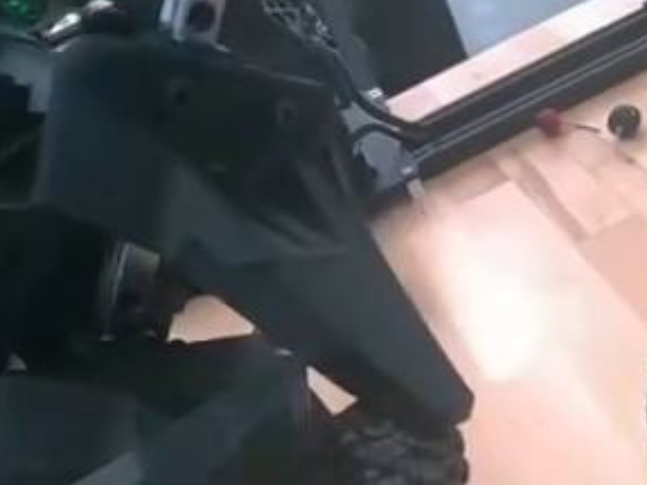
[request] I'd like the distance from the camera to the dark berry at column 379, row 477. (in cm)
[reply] 11.2 cm
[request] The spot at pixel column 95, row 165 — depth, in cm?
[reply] 12.8 cm
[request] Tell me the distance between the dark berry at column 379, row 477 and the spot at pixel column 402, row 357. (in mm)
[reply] 19 mm
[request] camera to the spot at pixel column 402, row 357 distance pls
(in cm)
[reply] 11.3 cm
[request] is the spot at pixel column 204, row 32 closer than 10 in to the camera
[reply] yes
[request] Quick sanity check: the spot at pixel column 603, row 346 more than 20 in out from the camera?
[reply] no
